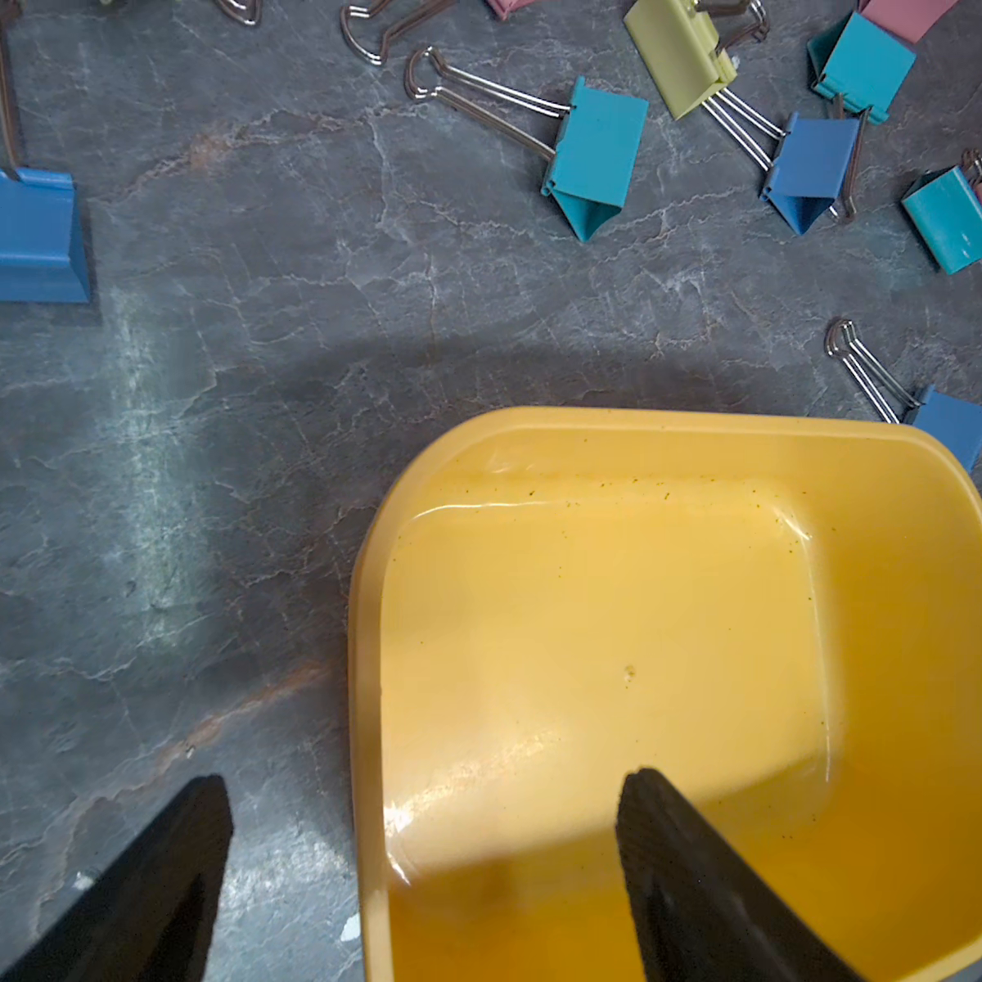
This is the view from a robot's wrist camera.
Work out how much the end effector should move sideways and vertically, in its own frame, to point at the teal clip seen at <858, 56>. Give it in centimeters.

Right 23 centimeters, up 15 centimeters.

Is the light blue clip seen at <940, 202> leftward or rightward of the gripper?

Right.

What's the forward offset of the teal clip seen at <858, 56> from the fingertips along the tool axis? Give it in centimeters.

29 centimeters.

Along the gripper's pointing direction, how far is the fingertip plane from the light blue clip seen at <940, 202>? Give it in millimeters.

274 millimeters.

